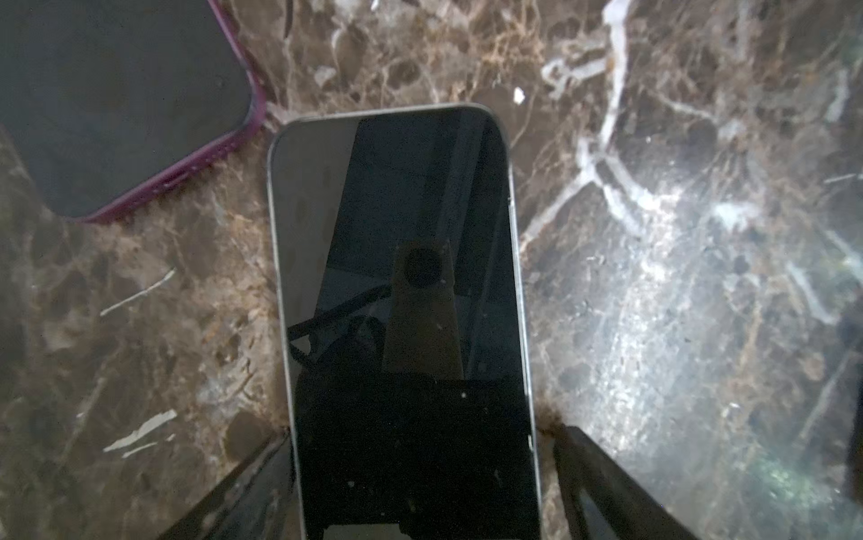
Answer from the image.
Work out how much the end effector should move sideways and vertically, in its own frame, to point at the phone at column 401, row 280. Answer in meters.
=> left 0.007 / up 0.045
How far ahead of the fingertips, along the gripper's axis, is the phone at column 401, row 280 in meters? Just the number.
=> 0.018
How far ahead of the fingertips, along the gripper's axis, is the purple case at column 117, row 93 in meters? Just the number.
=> 0.039
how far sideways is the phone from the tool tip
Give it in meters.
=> left 0.007
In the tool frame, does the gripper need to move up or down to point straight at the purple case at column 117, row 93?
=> up
